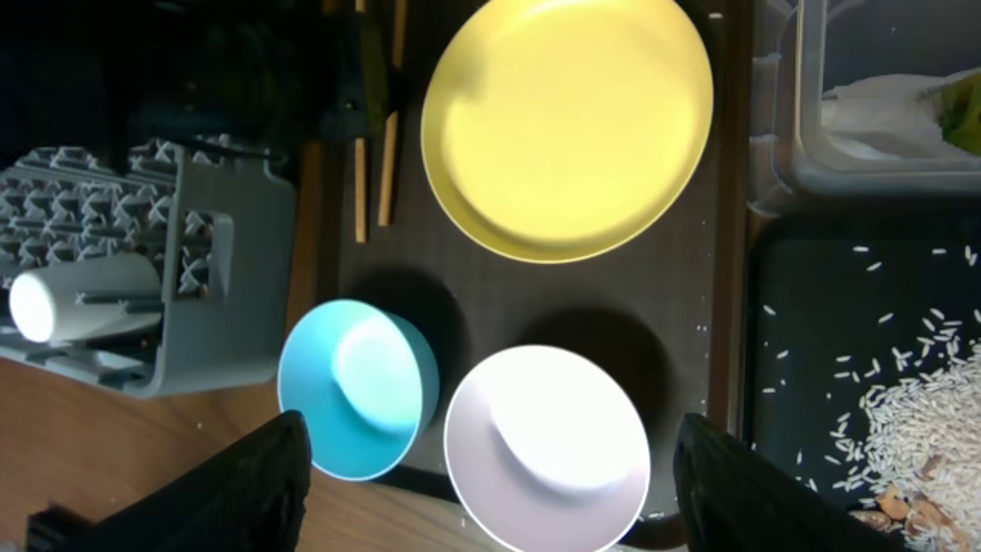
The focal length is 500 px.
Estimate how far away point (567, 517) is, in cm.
29.7
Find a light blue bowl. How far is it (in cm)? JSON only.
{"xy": [359, 376], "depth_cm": 38.3}
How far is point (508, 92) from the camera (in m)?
0.342
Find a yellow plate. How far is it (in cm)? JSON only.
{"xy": [567, 112], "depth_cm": 32.5}
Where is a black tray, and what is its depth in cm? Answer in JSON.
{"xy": [618, 307], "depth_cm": 31.1}
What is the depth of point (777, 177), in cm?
27.7
